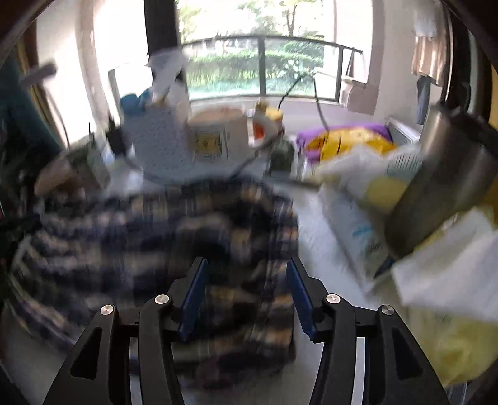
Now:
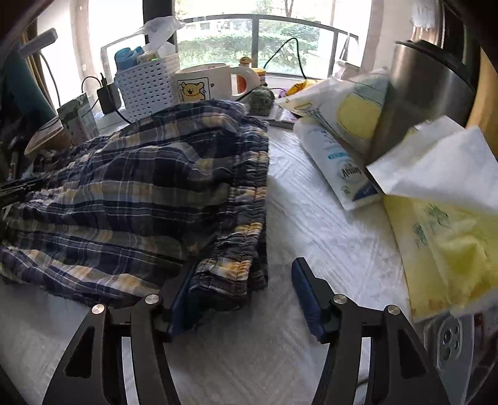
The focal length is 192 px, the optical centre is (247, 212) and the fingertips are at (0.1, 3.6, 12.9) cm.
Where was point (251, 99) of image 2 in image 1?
[272, 156]
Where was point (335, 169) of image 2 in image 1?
[359, 249]
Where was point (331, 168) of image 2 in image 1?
[355, 247]
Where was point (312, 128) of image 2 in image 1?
[337, 196]
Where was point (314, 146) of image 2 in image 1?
[339, 221]
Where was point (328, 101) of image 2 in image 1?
[357, 177]
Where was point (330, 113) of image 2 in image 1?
[358, 188]
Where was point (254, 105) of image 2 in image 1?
[275, 161]
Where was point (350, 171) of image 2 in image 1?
[373, 248]
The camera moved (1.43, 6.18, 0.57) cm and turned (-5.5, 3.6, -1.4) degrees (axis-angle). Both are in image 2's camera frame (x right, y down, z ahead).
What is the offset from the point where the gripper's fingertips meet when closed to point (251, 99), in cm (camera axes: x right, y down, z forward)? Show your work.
In image 1: (272, 156)
Lens distortion: too large to triangulate
Estimated depth ≈ 24.1 cm
Right of the camera ≈ 0.6 cm
Down from the camera ≈ -16.2 cm
Offset = (right, down, depth) - fingertips = (0.6, -16.2, 24.1) - (0.1, 3.6, 12.9) = (0.5, -19.8, 11.2) cm
Between the fingers? no
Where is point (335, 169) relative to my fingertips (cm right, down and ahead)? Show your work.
In image 1: (359, 249)
Lens distortion: too large to triangulate
Estimated depth ≈ 16.3 cm
Right of the camera ≈ 8.3 cm
Down from the camera ≈ -4.0 cm
Offset = (right, down, depth) - fingertips = (8.3, -4.0, 16.3) - (0.1, 3.6, 12.9) = (8.2, -7.6, 3.4) cm
Between the fingers? no
